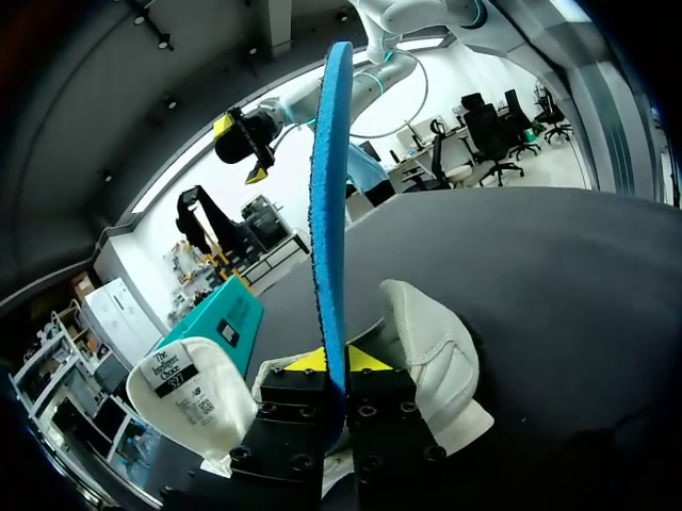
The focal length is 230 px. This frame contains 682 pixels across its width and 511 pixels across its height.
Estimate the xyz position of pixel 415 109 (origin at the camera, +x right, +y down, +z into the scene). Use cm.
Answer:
(123.5, -246.8, 289.9)

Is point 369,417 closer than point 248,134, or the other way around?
point 369,417

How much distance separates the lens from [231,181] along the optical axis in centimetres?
275.6

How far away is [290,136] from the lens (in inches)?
108.41

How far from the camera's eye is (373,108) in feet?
9.247

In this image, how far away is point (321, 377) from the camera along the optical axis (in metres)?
0.081

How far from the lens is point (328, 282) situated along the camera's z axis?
0.078 meters

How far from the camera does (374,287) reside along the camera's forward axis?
379 mm

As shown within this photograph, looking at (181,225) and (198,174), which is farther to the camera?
(198,174)

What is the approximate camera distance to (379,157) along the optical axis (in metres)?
2.990

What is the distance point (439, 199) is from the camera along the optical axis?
0.557m

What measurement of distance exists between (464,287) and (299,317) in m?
0.323

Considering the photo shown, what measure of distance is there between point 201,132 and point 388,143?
2.658 metres

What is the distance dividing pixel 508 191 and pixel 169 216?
3.803 m

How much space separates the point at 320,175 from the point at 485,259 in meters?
0.274

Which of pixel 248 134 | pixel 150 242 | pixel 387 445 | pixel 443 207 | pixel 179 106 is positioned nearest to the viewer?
pixel 387 445

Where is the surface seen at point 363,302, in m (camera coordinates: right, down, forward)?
(0.040, 0.068, 0.358)
